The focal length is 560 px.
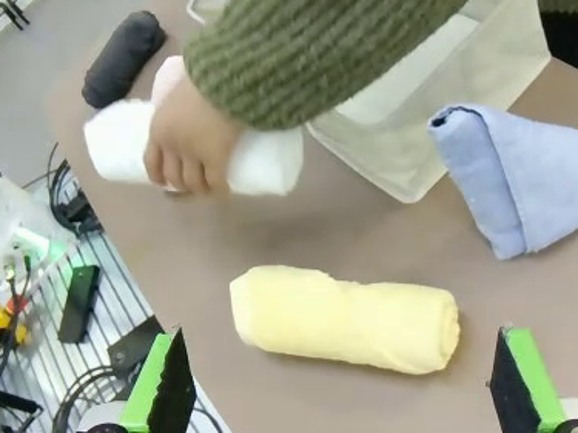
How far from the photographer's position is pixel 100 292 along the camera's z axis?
0.995 meters

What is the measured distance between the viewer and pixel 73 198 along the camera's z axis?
1123 millimetres

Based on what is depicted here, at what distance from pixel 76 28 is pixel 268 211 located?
122.07 inches

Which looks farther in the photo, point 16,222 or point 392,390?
point 16,222

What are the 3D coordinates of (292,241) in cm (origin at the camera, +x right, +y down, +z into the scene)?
(0.4, 3.0, 67.8)

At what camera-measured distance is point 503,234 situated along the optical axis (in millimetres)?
516

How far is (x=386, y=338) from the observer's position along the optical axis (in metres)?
0.497

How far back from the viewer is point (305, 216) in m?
0.687

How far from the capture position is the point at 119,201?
0.857 m

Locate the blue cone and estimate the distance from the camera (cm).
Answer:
(538, 181), 46.8 cm

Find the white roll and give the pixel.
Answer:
(114, 140)

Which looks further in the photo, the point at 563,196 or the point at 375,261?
the point at 375,261

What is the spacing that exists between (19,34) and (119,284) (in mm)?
3550

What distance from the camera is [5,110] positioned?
318.3 cm

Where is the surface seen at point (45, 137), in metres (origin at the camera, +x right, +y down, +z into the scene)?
(-1.300, -0.404, 2.762)

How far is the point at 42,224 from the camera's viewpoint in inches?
42.64

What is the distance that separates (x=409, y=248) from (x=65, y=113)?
2.582 ft

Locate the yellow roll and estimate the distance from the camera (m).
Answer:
(344,318), 0.520 m

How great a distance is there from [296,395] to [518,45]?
1.517ft

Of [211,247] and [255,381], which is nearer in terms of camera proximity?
[255,381]
